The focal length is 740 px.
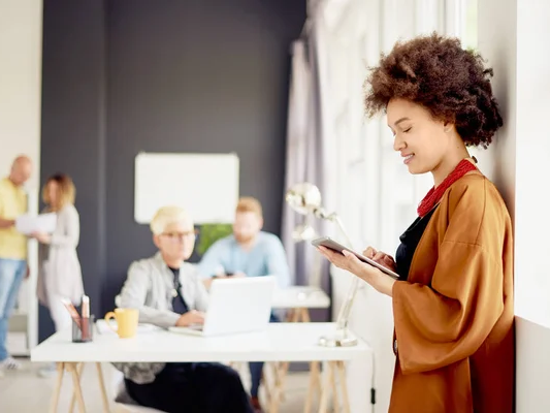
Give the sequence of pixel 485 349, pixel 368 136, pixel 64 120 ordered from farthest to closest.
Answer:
pixel 64 120, pixel 368 136, pixel 485 349

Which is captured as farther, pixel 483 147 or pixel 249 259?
pixel 249 259

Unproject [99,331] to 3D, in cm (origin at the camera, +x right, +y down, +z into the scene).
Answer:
(-73, 52, 306)

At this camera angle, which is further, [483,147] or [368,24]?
[368,24]

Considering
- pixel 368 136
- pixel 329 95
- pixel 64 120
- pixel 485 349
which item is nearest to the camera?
pixel 485 349

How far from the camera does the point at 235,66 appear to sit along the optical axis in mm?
6901

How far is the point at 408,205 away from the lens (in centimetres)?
395

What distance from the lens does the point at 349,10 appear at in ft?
16.4

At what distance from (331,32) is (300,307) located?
225cm

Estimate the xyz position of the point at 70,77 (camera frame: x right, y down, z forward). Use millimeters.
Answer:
(-1778, -1118, 6400)

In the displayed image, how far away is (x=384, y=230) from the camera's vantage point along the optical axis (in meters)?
3.74

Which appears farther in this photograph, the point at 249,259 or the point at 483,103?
the point at 249,259

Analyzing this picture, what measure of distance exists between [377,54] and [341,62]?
53.6 inches

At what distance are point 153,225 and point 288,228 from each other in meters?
2.92

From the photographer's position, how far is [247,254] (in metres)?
4.94

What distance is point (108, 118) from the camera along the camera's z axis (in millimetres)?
6802

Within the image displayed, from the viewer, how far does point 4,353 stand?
219 inches

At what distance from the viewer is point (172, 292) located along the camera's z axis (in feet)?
10.8

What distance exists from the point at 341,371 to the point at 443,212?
1233 millimetres

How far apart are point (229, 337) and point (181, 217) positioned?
2.10 ft

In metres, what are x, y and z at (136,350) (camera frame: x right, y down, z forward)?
(-0.50, 0.52, 2.65)

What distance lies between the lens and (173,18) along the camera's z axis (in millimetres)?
6918

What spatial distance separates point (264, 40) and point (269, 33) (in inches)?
3.3
